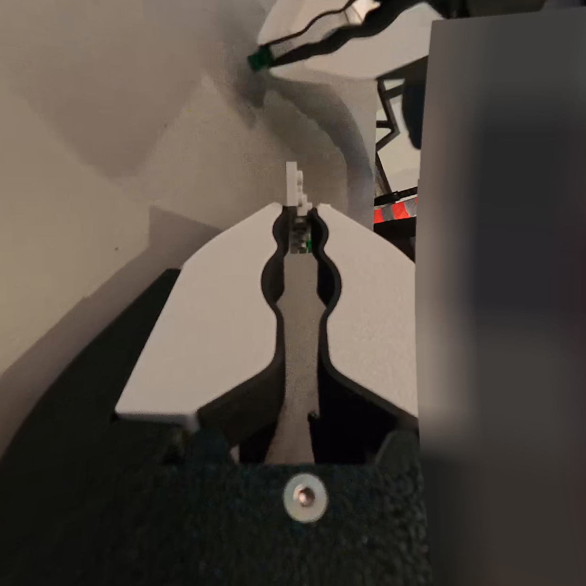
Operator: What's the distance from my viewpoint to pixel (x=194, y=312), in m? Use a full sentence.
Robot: Pixel (x=194, y=312) appears at a camera distance of 0.085 m.
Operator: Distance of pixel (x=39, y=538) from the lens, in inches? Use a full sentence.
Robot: Pixel (x=39, y=538) sits 2.2 in from the camera.
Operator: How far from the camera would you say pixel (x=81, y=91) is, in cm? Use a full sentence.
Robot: The camera sees pixel (x=81, y=91) at a depth of 10.4 cm.
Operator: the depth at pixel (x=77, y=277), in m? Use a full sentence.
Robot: The z-distance from the camera to pixel (x=77, y=277) is 0.097 m.
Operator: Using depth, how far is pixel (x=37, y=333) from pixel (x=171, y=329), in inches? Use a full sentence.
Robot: The distance of pixel (x=37, y=333) from pixel (x=171, y=329) is about 1.2 in.
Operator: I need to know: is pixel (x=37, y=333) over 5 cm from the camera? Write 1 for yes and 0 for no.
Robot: 1
